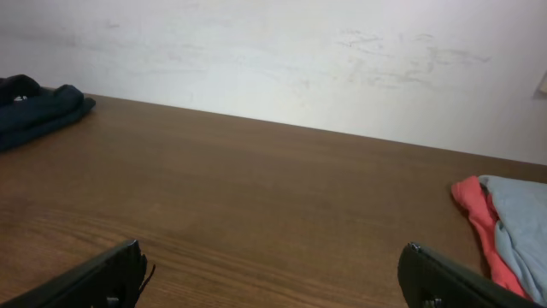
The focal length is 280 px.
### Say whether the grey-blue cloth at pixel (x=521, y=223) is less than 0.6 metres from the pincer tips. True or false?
true

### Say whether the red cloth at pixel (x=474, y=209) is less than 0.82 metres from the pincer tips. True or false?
true

